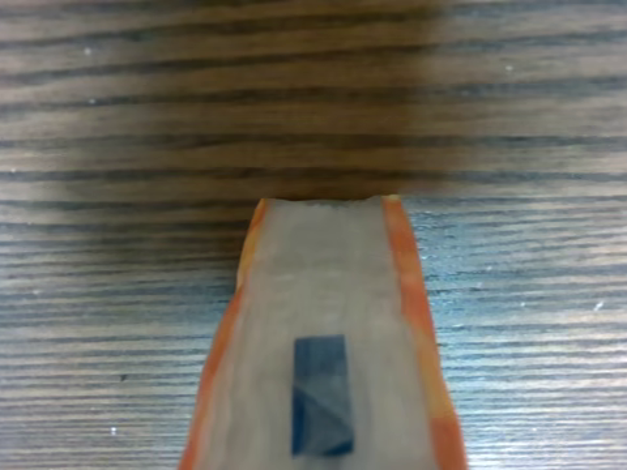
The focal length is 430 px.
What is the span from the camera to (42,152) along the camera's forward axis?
7.1cm

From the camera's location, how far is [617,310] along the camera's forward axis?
85 mm

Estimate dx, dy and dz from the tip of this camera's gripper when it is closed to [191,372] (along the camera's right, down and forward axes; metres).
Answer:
(-0.028, -0.002, 0.002)

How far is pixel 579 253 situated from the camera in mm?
78

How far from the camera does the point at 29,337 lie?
9.3 centimetres

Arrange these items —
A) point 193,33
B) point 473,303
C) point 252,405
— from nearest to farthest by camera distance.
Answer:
point 252,405
point 193,33
point 473,303

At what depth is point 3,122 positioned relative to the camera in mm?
68

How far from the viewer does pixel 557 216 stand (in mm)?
74

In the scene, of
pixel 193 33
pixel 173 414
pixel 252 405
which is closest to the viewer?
pixel 252 405

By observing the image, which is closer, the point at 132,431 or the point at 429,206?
the point at 429,206

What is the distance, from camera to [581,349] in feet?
0.30

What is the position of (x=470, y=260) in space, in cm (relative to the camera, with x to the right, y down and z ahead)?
(3.0, 0.5, 8.0)

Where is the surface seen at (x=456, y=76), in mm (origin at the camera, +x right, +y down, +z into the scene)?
(21, -24, 63)

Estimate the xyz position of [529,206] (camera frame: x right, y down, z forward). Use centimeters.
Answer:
(3.8, -0.5, 7.4)

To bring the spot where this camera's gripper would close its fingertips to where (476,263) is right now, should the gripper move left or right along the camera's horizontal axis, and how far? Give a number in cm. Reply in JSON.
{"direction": "right", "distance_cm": 3.1}

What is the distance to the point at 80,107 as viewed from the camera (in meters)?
0.07

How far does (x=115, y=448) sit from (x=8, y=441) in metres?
0.03

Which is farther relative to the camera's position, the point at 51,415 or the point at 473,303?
the point at 51,415

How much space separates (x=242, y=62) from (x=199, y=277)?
0.04 m

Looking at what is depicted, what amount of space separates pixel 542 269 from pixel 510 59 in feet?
0.13

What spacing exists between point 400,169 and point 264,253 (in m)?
0.03

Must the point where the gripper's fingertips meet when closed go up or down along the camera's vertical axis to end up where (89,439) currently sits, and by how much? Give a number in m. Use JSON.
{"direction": "down", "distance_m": 0.020}

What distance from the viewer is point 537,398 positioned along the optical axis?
9.9 centimetres

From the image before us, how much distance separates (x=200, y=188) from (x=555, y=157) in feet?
0.20

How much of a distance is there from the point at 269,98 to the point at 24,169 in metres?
0.04

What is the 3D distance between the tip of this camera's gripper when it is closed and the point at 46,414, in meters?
0.07

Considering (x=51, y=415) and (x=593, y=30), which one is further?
(x=51, y=415)
